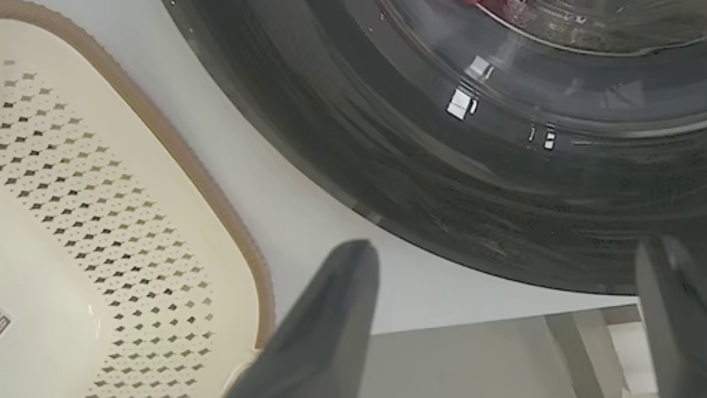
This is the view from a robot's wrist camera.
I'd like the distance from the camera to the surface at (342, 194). 16.1 in
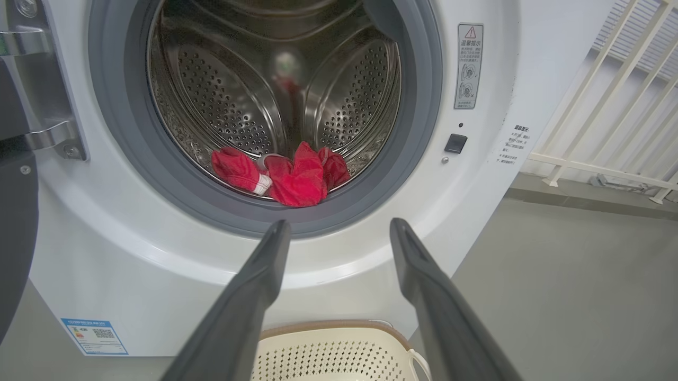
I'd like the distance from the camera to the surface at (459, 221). 13.8 in
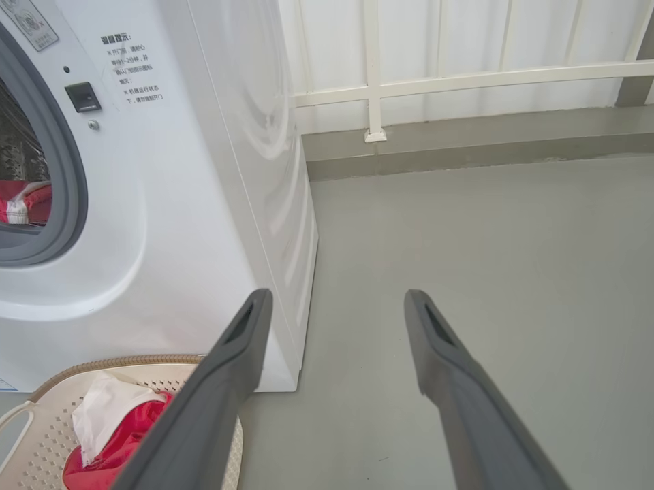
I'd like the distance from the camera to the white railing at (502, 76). 37.1 in
